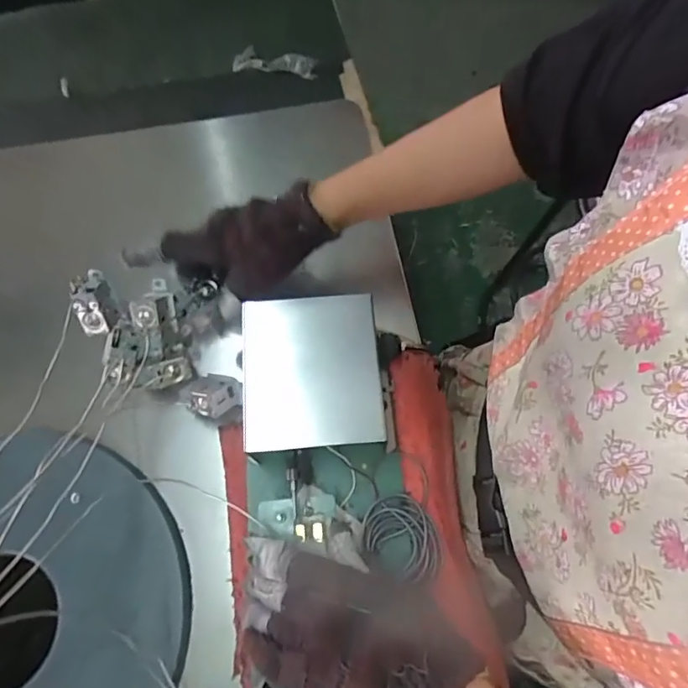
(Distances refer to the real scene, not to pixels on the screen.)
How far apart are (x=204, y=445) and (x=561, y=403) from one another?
0.368m

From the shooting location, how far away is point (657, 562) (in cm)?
20.4

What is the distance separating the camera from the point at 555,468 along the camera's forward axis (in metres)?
0.286

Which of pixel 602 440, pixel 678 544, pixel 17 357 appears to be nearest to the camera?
pixel 678 544

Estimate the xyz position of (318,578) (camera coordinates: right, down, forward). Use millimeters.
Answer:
(-16, 151, 320)

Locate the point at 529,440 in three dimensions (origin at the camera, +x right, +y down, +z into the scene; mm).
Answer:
(112, 58, 302)

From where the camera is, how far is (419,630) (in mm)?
297

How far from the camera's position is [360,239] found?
53.5cm

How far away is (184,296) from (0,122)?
69.8 centimetres

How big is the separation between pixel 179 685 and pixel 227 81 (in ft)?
3.066

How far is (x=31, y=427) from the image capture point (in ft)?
1.545

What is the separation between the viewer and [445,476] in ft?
1.472

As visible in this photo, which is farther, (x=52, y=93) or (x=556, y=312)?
(x=52, y=93)

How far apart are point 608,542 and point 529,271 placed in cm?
135.1

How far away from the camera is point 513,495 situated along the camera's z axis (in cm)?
32.8

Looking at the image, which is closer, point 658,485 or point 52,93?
point 658,485

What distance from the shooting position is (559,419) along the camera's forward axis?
27.0 centimetres

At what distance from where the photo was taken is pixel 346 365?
38.5cm

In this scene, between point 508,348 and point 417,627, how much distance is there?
19.1cm

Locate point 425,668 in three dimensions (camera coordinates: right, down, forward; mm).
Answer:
(46, 184, 283)

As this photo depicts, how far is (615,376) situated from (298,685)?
24.8 centimetres

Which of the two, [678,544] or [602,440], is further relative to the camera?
[602,440]

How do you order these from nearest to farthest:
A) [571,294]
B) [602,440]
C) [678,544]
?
[678,544] → [602,440] → [571,294]
